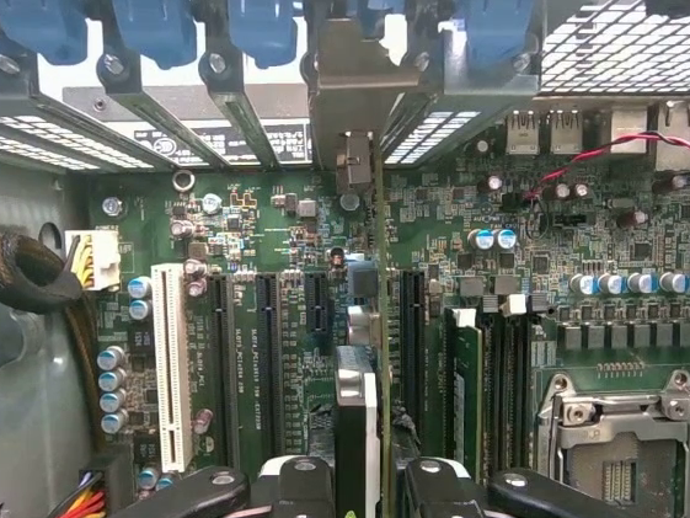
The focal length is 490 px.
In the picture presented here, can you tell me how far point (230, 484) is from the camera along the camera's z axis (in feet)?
0.31

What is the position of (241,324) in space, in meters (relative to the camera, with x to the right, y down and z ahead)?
(-0.045, 0.028, 0.207)

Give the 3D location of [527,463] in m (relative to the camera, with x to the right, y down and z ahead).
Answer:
(0.082, 0.092, 0.214)

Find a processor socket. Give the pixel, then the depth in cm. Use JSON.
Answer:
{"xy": [619, 438], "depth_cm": 21.6}

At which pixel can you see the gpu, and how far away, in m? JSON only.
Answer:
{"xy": [358, 438], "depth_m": 0.126}

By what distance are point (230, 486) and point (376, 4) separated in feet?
0.32

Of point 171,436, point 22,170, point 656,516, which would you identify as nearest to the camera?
point 22,170

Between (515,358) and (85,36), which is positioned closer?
(85,36)

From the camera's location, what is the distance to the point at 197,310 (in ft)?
0.67

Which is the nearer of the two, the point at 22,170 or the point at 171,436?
the point at 22,170

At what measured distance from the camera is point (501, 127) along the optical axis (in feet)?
0.65

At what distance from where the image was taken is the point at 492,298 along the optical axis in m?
0.20

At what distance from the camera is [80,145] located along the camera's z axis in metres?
0.14

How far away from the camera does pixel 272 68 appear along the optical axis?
9.5cm

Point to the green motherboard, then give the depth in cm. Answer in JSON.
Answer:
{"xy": [273, 223], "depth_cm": 20.7}

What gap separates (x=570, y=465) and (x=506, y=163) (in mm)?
138

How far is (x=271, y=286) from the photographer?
205mm

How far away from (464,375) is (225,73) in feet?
0.49

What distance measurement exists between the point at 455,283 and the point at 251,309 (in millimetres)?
89

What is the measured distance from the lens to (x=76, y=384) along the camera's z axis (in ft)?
0.65
